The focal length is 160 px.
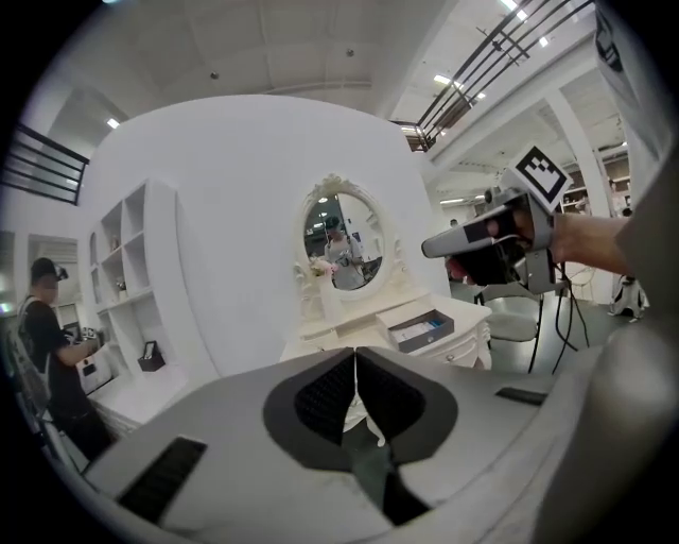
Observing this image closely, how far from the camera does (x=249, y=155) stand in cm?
76.6

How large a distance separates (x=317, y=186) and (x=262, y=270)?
1.773ft

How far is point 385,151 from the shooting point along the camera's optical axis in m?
0.92

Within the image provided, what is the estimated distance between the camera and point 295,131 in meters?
0.81

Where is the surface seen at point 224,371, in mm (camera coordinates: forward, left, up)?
(756, 776, -651)

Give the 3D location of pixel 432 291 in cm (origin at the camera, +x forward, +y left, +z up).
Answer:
(98.9, -56.2, -15.8)

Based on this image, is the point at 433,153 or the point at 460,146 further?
the point at 433,153

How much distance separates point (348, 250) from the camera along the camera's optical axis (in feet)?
2.99

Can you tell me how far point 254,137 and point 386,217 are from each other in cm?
99.0

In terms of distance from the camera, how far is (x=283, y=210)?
815 millimetres

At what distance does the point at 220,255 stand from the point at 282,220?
41.2cm

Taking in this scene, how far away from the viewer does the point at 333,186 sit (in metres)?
0.82

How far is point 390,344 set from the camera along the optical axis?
0.58 metres

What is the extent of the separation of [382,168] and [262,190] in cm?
73.9

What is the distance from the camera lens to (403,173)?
0.94 m

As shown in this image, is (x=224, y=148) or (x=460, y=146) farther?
(x=460, y=146)

